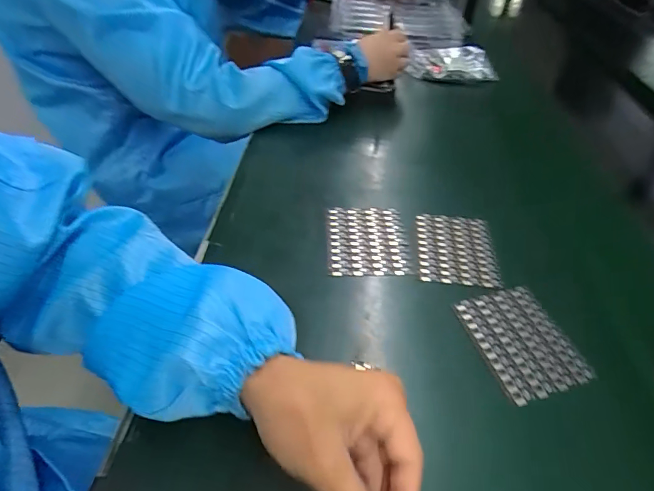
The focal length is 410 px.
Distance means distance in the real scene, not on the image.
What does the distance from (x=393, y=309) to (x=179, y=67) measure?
41.0 cm

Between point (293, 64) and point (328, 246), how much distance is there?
0.972 ft

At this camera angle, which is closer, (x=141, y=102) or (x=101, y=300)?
(x=101, y=300)

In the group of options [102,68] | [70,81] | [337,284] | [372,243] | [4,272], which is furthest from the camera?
[70,81]

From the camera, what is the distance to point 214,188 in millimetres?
772

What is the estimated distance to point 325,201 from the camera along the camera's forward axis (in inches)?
18.80

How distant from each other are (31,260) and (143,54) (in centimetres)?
36.5

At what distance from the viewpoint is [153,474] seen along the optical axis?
27.2 cm

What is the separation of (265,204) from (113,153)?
0.411m

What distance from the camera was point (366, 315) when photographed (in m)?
0.356

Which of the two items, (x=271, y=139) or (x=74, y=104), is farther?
(x=74, y=104)

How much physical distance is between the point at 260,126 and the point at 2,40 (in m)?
0.419

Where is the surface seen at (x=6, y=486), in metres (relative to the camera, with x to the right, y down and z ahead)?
(-0.213, 0.161, 0.298)

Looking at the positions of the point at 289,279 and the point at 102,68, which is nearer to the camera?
the point at 289,279

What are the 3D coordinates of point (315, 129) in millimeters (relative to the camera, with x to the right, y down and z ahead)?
(-15, -169, 607)

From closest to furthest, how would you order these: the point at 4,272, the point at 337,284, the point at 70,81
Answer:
1. the point at 4,272
2. the point at 337,284
3. the point at 70,81

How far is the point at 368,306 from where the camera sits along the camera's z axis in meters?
0.361

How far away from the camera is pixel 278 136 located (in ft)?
1.924

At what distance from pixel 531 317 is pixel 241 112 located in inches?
17.04

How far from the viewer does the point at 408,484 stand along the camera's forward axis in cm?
20.9

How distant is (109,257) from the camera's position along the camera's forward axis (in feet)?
0.949

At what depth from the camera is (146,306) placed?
0.267m

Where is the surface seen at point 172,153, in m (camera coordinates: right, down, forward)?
(-0.266, -0.161, 0.748)
